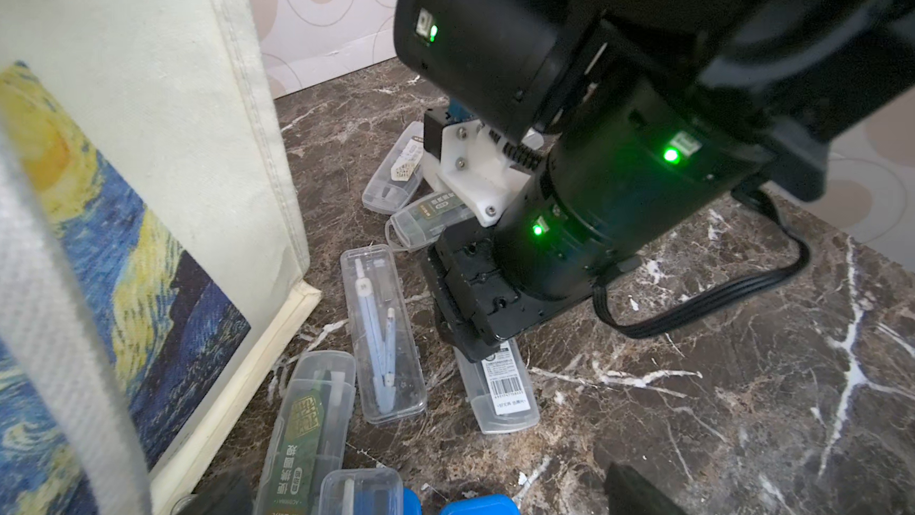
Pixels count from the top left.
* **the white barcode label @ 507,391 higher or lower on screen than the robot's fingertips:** higher
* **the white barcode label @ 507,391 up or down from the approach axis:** down
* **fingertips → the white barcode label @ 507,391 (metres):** 0.154
